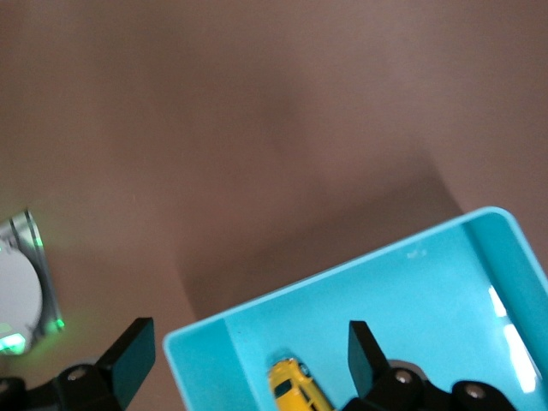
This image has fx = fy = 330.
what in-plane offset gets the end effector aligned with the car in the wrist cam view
Depth aside, aligning with the car needs a move of 3.3 cm right and 15.6 cm down.
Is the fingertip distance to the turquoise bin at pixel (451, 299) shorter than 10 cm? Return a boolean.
false
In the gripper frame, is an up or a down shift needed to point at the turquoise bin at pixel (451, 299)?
In the gripper's own frame, the vertical direction toward the turquoise bin at pixel (451, 299) is down.
